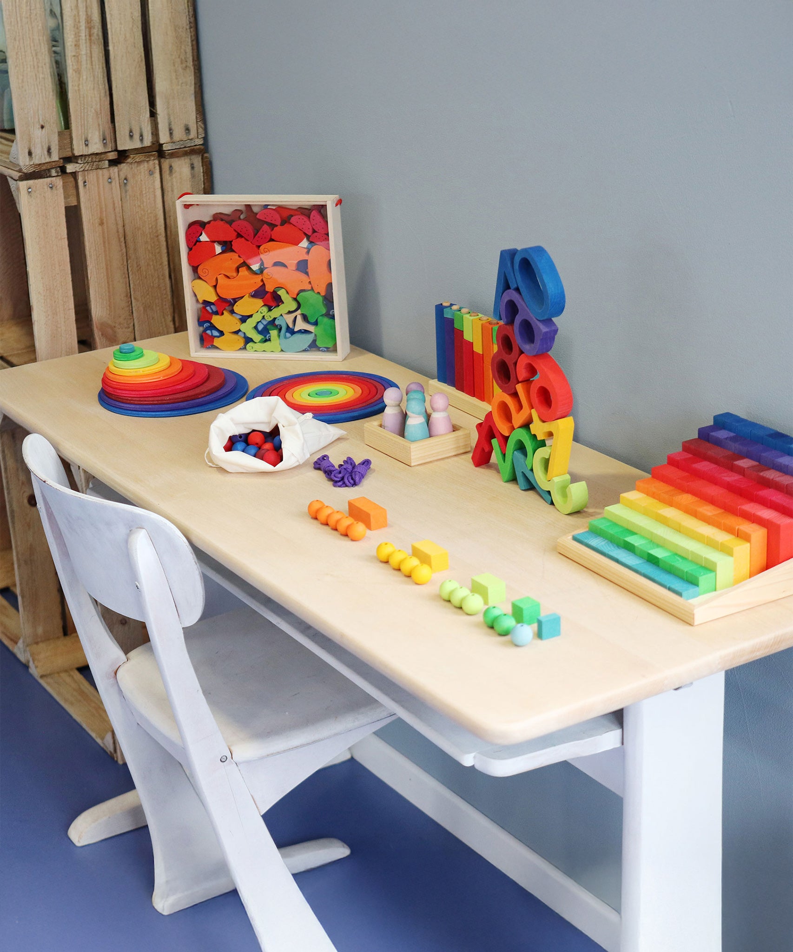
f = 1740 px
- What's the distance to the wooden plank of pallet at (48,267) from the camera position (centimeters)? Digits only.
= 275.5
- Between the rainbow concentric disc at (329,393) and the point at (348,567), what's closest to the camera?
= point at (348,567)
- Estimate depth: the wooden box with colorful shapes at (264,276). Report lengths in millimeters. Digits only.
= 2582
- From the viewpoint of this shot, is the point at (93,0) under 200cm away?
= no
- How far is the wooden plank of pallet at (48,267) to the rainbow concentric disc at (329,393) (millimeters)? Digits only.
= 597
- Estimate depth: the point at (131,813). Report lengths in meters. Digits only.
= 2.665
